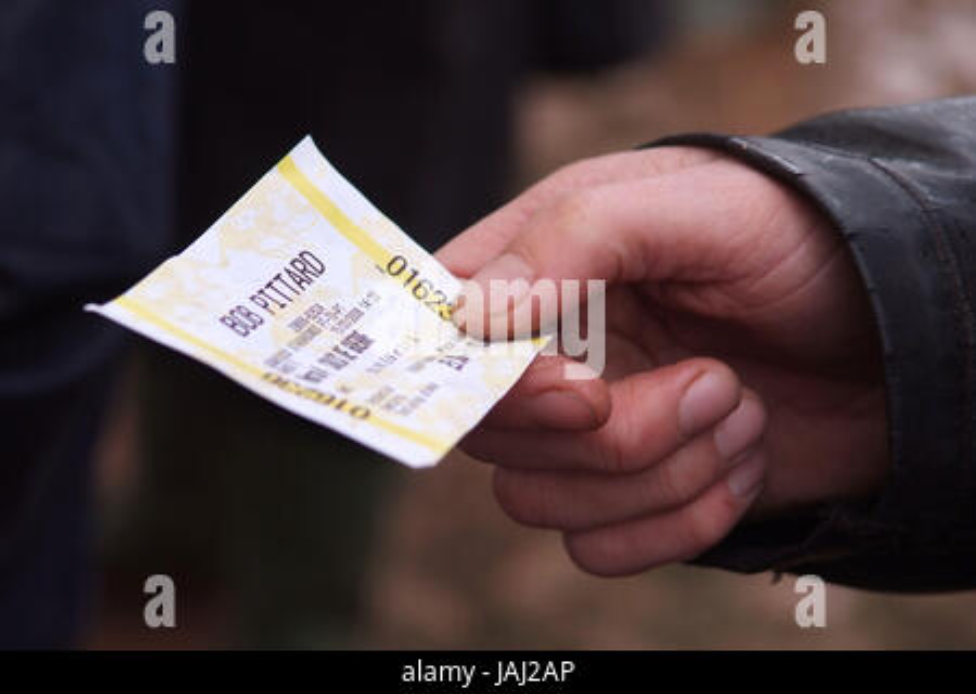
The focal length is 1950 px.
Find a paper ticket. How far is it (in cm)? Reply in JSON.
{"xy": [326, 315], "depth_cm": 44.6}
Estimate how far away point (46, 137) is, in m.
0.49
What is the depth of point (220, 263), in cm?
44.1
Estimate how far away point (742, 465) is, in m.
0.50
